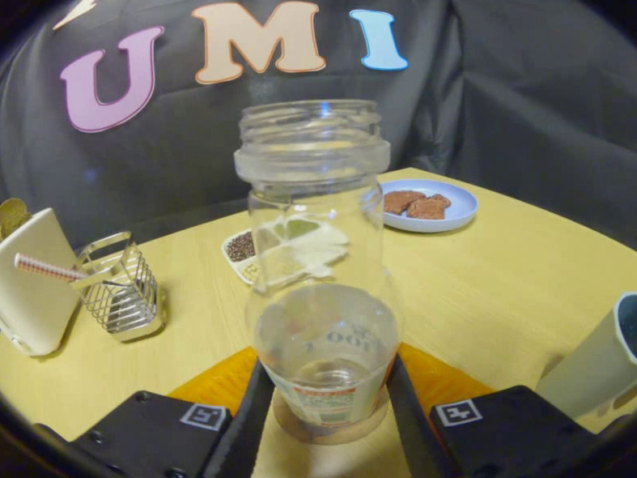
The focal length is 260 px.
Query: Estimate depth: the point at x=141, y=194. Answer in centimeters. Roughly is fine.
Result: That's 50 cm.
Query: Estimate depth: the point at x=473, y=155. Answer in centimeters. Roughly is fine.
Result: That's 88 cm.
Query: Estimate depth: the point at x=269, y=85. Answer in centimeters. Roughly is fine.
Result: That's 52 cm.
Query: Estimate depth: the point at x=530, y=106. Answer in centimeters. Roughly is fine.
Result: That's 58 cm.
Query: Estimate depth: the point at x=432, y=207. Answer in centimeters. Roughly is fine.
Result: That's 43 cm.
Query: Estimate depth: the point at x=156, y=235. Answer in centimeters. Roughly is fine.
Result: That's 56 cm.
